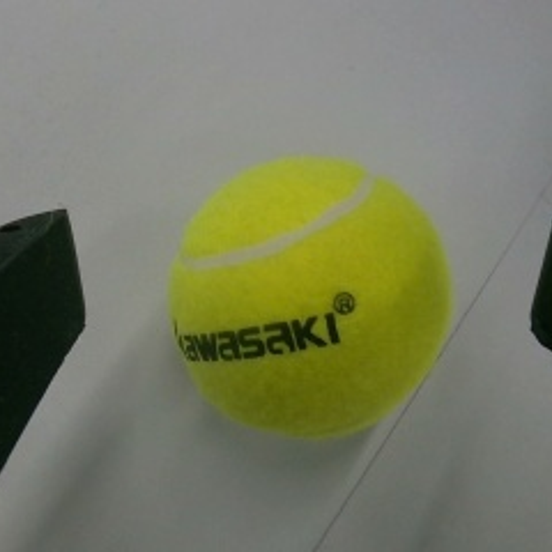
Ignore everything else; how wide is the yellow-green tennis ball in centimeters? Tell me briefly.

Maybe 5.8 cm.

